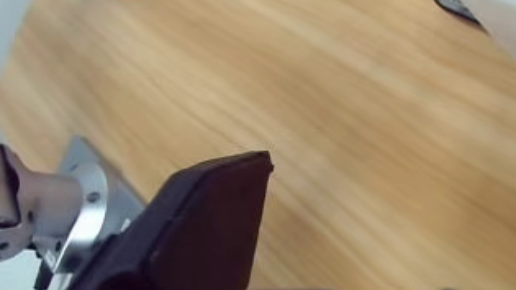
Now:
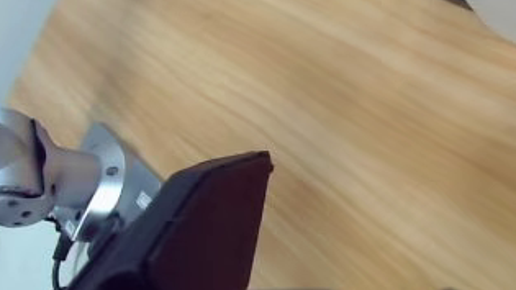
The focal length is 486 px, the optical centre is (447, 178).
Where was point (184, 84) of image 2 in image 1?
[169, 99]
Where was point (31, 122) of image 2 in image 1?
[0, 147]
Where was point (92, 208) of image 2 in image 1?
[73, 238]
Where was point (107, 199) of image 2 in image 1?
[89, 227]
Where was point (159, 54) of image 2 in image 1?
[142, 64]
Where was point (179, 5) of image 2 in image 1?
[162, 10]
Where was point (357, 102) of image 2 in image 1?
[360, 132]
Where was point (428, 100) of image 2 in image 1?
[440, 136]
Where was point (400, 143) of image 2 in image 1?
[409, 183]
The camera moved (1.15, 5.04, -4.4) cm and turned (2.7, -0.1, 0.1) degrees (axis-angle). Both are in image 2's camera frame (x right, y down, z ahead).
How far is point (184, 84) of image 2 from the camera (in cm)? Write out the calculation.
Match in image 1: (169, 99)
Lens distortion: small
Corrected for the turn = (169, 99) rotated by (-2.7, 0.1, -0.1) degrees = (172, 123)
Parallax in y = 123 - 84 = 39 px
Pixels from centre = 123 - 178 = -55 px
Depth = (focal length · move down - pixels from centre · move ahead) / parallax = (486 · 5.04 - (-55) · (-4.4)) / 39 = (2449.44 - 242) / 39 = 2207.44 / 39 = 56.6 cm
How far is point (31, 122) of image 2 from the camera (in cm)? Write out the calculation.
Match in image 1: (0, 147)
Lens distortion: too large to triangulate
Estimated depth ≈ 49.6 cm
